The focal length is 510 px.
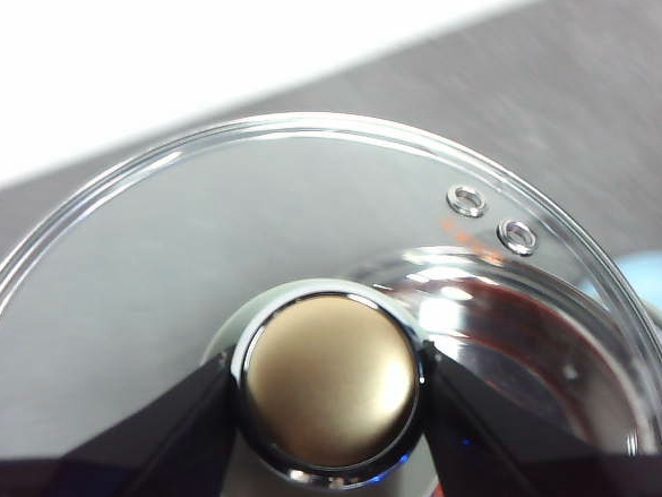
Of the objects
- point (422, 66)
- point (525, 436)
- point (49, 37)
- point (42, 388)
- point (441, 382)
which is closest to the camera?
point (525, 436)

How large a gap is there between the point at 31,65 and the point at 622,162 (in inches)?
28.07

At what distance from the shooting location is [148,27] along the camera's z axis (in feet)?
2.113

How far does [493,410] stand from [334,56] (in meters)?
0.772

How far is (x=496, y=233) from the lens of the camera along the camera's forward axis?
205 millimetres

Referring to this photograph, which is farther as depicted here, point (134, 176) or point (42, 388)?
point (134, 176)

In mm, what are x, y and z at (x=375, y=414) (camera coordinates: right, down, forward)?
(9, 33, 103)

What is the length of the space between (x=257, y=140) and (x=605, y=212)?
0.476 meters

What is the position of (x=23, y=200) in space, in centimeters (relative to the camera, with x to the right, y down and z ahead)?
(-41.8, -6.5, 70.2)

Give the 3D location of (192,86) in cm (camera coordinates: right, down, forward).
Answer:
(-19.2, -22.5, 71.9)

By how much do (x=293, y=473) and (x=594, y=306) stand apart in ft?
0.444

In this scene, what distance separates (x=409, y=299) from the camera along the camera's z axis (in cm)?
20.2

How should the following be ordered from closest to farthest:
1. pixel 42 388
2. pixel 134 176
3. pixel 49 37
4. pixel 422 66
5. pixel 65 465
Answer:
1. pixel 65 465
2. pixel 42 388
3. pixel 134 176
4. pixel 49 37
5. pixel 422 66

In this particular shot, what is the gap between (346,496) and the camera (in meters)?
0.112

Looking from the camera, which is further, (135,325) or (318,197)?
(318,197)

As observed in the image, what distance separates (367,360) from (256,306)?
41 mm

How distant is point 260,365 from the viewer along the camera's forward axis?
108 mm

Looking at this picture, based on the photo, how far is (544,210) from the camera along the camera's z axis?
0.201 m

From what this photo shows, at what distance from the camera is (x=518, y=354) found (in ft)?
0.639

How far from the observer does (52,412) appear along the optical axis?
6.75 inches

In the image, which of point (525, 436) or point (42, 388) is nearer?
point (525, 436)

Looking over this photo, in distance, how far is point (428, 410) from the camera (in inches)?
4.49

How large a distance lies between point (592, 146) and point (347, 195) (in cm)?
54.1
